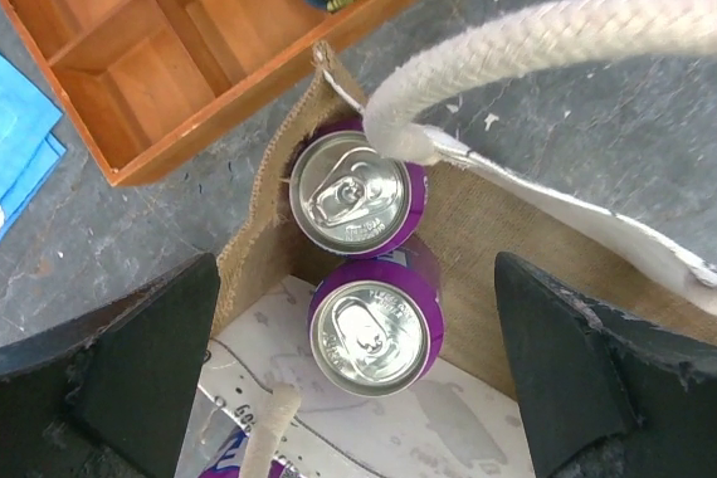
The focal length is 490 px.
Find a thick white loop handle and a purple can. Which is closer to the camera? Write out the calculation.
Thick white loop handle: pixel (659, 19), depth: about 6.6 cm
Purple can: pixel (376, 327), depth: about 21.5 cm
Compare the depths: 6.6 < 21.5
Answer: thick white loop handle
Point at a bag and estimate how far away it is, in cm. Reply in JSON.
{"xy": [477, 218], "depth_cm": 31.5}
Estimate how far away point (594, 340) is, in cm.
8.5
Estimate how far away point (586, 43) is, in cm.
7.1
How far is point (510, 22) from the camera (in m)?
0.076
